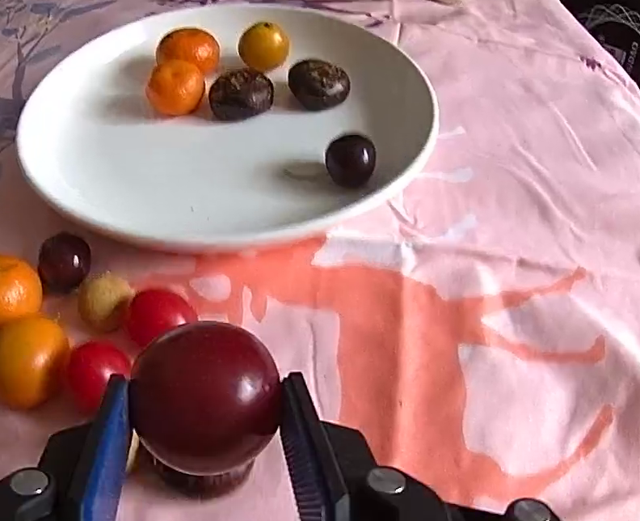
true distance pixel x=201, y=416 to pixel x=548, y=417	15.9 cm.
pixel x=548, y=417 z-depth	19.4 cm.
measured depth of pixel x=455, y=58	38.1 cm.
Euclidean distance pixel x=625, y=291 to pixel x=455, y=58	23.6 cm.
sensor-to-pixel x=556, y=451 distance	18.4 cm.
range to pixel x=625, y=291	23.9 cm.
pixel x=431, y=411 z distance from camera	19.5 cm.
